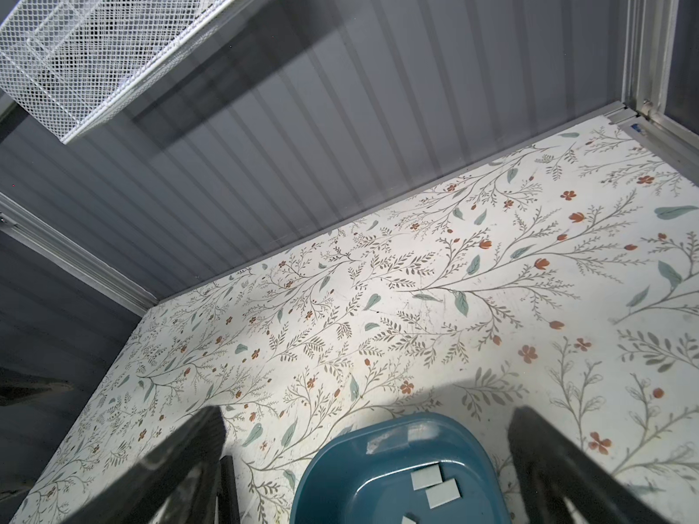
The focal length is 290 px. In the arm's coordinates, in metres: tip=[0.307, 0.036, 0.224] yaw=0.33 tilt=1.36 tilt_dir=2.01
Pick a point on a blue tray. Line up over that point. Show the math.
Blue tray: pixel (354, 486)
Where the gripper would land: below the picture
Gap right in the picture: about -0.115 m
Gap up in the picture: about 0.038 m
Picture right, in the arm's axes = (cos(yaw), sin(yaw)) = (cos(0.33), sin(0.33)) = (0.946, 0.324)
Picture up, in the arm's axes = (-sin(yaw), cos(yaw)) = (-0.324, 0.946)
Move = gap right * picture right + gap up * picture up = -0.115 * (0.946, 0.324) + 0.038 * (-0.324, 0.946) = (-0.121, -0.001) m
Target = tip + move = (0.307, 0.036) + (-0.121, -0.001) = (0.186, 0.035) m
Distance to move = sqrt((-0.121)^2 + (-0.001)^2) = 0.121 m
Lined up before the move (within 0.02 m)? 0.121 >= 0.02, so no
